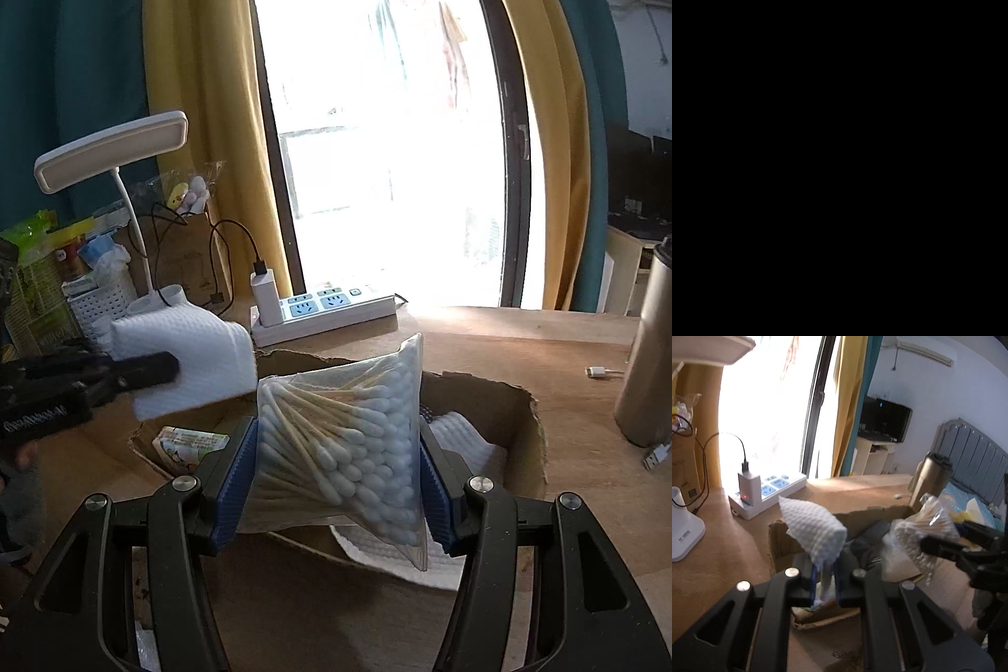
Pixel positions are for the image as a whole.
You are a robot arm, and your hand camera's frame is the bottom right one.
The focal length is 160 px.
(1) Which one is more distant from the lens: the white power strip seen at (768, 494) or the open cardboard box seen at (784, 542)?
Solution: From the camera's viewpoint, the farther of the white power strip seen at (768, 494) and the open cardboard box seen at (784, 542) is the white power strip.
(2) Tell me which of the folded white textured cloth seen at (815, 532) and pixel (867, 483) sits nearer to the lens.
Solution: Weighing the folded white textured cloth seen at (815, 532) against pixel (867, 483) for camera distance, the nearer is the folded white textured cloth seen at (815, 532).
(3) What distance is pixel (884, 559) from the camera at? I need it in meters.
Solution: The estimated depth of pixel (884, 559) from the camera is 0.219 meters.
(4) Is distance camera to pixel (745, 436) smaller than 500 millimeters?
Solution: no
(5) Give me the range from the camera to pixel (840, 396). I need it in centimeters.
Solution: The camera is separated from pixel (840, 396) by 73.5 centimeters.
